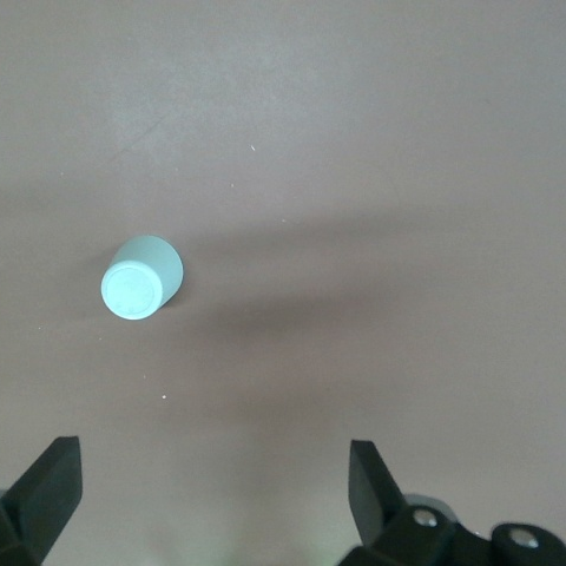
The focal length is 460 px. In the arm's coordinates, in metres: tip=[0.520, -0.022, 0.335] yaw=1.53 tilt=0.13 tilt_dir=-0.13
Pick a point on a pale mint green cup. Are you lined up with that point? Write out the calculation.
Pale mint green cup: pixel (144, 278)
Spot straight below the gripper: (239, 263)
Error right in the picture ≈ -0.083 m
Error up in the picture ≈ 0.005 m, after correcting for the viewing angle (in raw pixels, the point is below the landing spot)
Picture right, in the arm's axes = (cos(yaw), sin(yaw)) = (cos(1.53), sin(1.53)) = (0.041, 0.999)
Picture up, in the arm's axes = (-sin(yaw), cos(yaw)) = (-0.999, 0.041)
Move = error right × picture right + error up × picture up = -0.083 × (0.041, 0.999) + 0.005 × (-0.999, 0.041) = (-0.008, -0.083) m
New position = tip + move = (0.520, -0.022) + (-0.008, -0.083) = (0.512, -0.105) m
Length of the move = √((-0.008)² + (-0.083)²) = 0.083 m
Lined up (within 0.02 m)? 0.083 ≥ 0.02, so no
